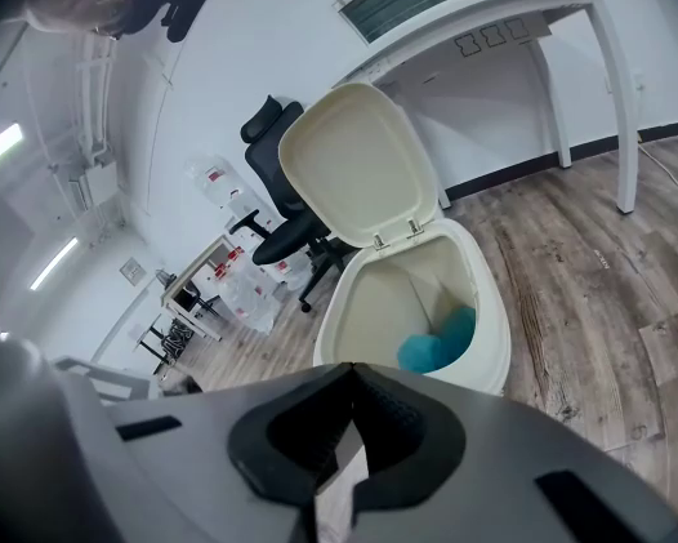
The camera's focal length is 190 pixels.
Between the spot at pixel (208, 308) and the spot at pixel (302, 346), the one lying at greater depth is the spot at pixel (208, 308).
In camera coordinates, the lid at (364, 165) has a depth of 26.9 cm.
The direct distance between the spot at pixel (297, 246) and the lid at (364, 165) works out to 62.0 cm.
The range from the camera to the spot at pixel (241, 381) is 109.7 cm.
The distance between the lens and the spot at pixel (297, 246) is 84.6 cm.
